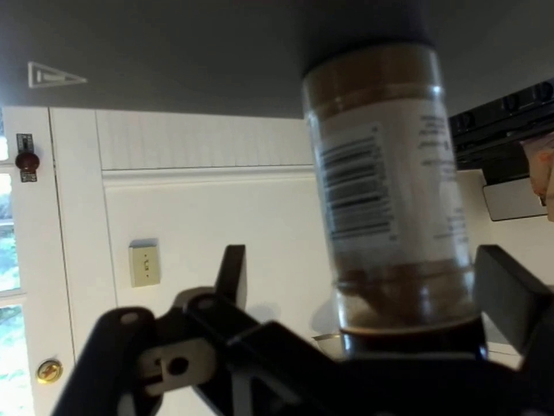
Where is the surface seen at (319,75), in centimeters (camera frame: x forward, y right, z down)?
(13.4, 1.3, -4.2)

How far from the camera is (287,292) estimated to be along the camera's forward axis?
4.927ft

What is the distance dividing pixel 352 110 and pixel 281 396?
8.1 cm

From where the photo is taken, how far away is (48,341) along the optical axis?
1.14 metres

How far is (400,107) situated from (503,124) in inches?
54.79

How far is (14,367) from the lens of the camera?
1.15 m

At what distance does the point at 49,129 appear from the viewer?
1.19m

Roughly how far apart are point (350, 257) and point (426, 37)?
0.228ft

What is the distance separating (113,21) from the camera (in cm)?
9.6

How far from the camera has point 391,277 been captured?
4.65 inches

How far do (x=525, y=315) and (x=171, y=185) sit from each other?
128.4cm

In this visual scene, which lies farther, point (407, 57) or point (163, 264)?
point (163, 264)

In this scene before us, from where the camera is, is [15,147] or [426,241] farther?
[15,147]

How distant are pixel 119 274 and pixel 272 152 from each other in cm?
66.4

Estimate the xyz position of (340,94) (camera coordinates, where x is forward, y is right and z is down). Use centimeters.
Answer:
(12.8, 1.9, -3.4)

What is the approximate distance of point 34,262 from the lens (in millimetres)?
1150

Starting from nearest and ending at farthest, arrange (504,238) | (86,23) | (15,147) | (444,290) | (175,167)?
(86,23)
(444,290)
(15,147)
(175,167)
(504,238)

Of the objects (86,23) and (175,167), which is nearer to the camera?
(86,23)

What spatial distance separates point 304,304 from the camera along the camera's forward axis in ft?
5.03

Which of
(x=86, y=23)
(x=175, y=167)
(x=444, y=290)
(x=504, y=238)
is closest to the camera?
(x=86, y=23)

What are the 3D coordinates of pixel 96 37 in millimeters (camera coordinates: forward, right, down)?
(102, -43, -41)

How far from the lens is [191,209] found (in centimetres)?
136.4

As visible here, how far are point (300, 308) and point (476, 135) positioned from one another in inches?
33.57
